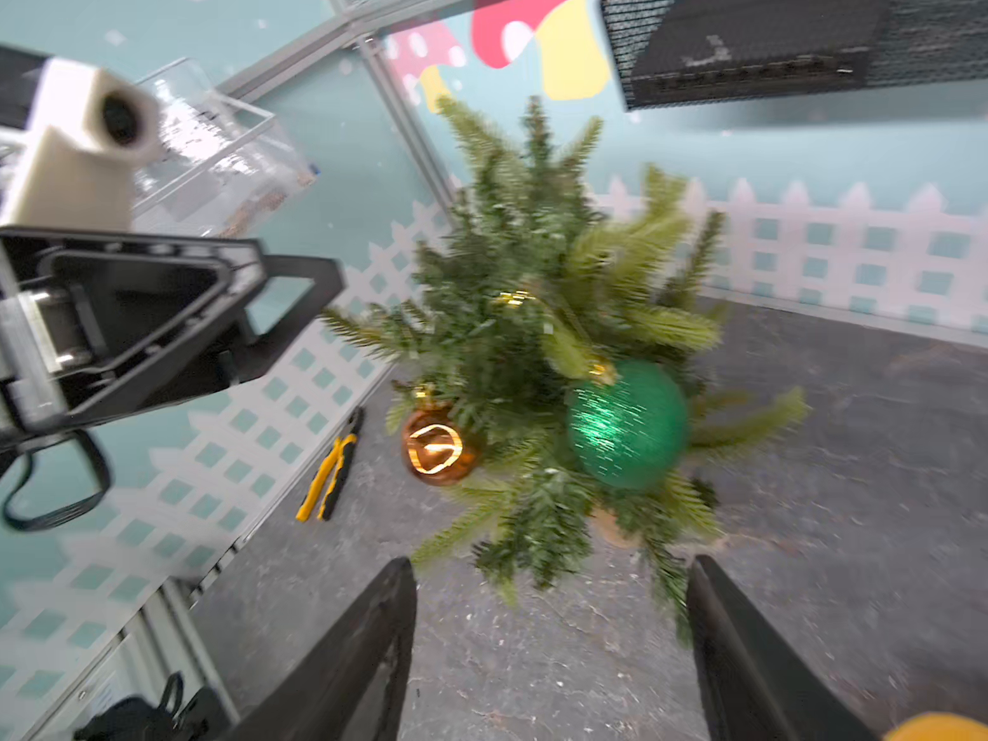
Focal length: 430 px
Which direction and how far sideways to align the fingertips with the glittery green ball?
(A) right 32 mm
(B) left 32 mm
(A)
